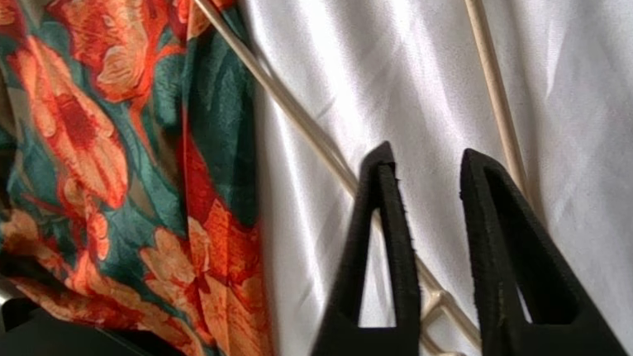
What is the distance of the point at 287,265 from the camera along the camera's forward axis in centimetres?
24.1

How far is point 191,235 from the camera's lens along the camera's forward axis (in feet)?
0.855

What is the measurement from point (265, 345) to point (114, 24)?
0.541ft

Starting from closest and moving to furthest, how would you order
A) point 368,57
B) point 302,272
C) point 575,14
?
point 575,14 → point 368,57 → point 302,272

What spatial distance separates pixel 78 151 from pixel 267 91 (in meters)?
0.164

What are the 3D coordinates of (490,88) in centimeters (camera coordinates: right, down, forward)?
(4.7, -2.4, 14.0)

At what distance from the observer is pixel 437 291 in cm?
18.7

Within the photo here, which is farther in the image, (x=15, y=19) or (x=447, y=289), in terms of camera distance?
(x=15, y=19)

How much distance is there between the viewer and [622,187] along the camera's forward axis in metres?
0.130

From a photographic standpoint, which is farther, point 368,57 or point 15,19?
point 15,19

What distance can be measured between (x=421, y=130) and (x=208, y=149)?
0.099 m

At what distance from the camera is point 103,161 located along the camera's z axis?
30.5 cm

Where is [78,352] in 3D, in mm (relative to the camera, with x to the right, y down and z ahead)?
(-199, 149, 482)

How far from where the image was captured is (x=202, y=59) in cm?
21.2

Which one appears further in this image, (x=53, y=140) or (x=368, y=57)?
(x=53, y=140)

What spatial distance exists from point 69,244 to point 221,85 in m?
0.247

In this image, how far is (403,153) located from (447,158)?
1.6cm

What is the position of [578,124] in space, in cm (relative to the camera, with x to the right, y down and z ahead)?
(6.8, -1.4, 13.1)

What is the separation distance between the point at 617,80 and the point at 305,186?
12.1 centimetres

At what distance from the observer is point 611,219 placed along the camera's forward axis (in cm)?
13.6

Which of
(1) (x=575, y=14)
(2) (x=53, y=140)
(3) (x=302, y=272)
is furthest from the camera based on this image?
(2) (x=53, y=140)

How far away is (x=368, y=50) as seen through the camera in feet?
0.537

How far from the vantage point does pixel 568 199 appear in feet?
0.463
